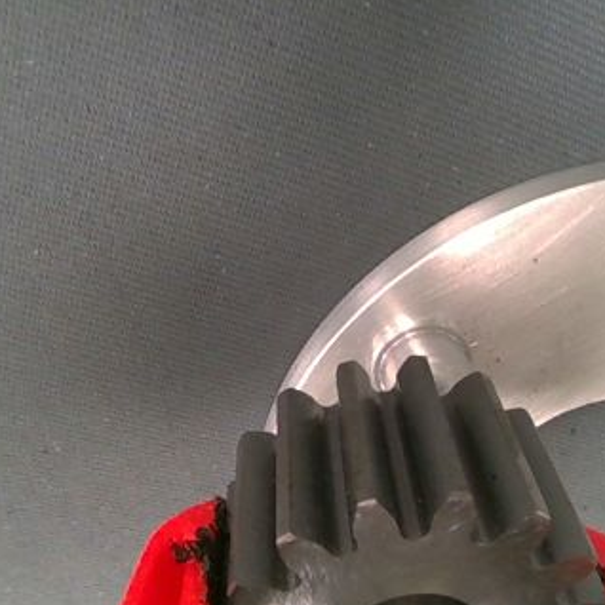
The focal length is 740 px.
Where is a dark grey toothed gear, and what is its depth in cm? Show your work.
Location: (411, 573)
Edges: (231, 566), (587, 535)
Size in the image = √((587 − 231)² + (566 − 535)²) = 357 px
Physical size ≈ 3.6 cm
Distance from the camera = focal length × physical size / size in the image = 740 × 3.6 / 357 = 7.5 cm
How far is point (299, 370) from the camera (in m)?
0.128
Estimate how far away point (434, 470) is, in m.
0.073
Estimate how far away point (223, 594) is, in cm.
7.8
